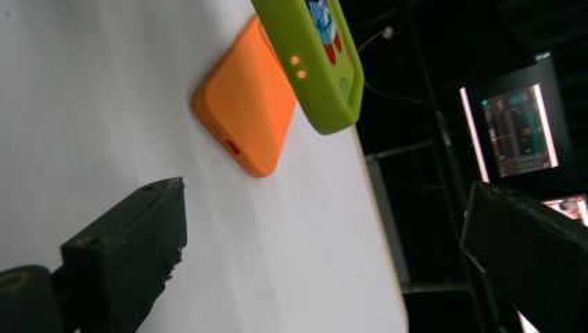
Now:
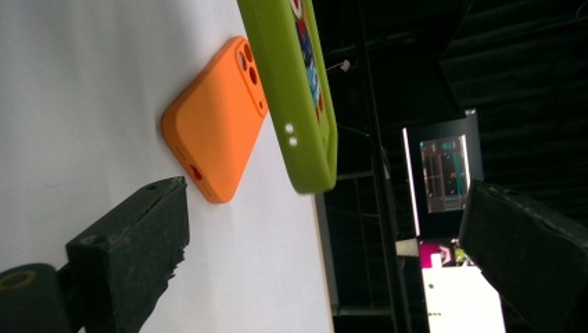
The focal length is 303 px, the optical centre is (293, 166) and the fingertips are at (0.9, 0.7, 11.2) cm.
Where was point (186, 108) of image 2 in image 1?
[214, 85]
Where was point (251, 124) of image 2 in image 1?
[286, 95]
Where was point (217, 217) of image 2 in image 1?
[262, 190]
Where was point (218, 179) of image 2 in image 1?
[257, 152]
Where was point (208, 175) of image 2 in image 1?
[246, 149]
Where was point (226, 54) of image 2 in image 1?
[250, 29]
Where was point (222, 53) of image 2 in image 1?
[246, 29]
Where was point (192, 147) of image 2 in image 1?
[225, 122]
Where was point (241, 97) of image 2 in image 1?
[272, 70]
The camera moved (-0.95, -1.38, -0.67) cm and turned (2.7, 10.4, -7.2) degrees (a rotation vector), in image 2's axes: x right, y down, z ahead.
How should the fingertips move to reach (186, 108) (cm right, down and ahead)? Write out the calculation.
Match in image 1: (214, 85)
Lens distortion: small
Without the rotation = (214, 85) rotated by (-2.7, -10.4, 7.2) degrees = (164, 82)
Disparity in y = 82 - 108 = -26 px
Pixels from centre = 82 - 166 = -84 px
Depth = (focal length * move down - pixels from centre * move ahead) / disparity = (303 * (-1.38) - (-84) * (-0.67)) / (-26) = (-418.14 - 56.28) / (-26) = -474.42 / (-26) = 18.2 cm
Right of the camera = (x - centre x) * depth / focal length = (186 - 293) * 18.2 / 303 = -6.4 cm
Down from the camera = (y - centre y) * depth / focal length = (108 - 166) * 18.2 / 303 = -3.5 cm
From the fingertips = (right, down, depth) - fingertips = (-6.4, -3.5, 18.2) - (0.9, 0.7, 11.2) = (-7.3, -4.2, 7.0) cm
Is that point where the fingertips would close? no
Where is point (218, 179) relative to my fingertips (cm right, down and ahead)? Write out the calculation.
Match in image 1: (257, 152)
Lens distortion: small
Without the rotation = (257, 152) rotated by (-2.7, -10.4, 7.2) degrees = (201, 158)
Disparity in y = 158 - 179 = -21 px
Pixels from centre = 158 - 166 = -8 px
Depth = (focal length * move down - pixels from centre * move ahead) / disparity = (303 * (-1.38) - (-8) * (-0.67)) / (-21) = (-418.14 - 5.36) / (-21) = -423.5 / (-21) = 20.2 cm
Right of the camera = (x - centre x) * depth / focal length = (218 - 293) * 20.2 / 303 = -5.0 cm
Down from the camera = (y - centre y) * depth / focal length = (179 - 166) * 20.2 / 303 = 0.9 cm
From the fingertips = (right, down, depth) - fingertips = (-5.0, 0.9, 20.2) - (0.9, 0.7, 11.2) = (-5.9, 0.2, 9.0) cm
Is that point where the fingertips would close? no
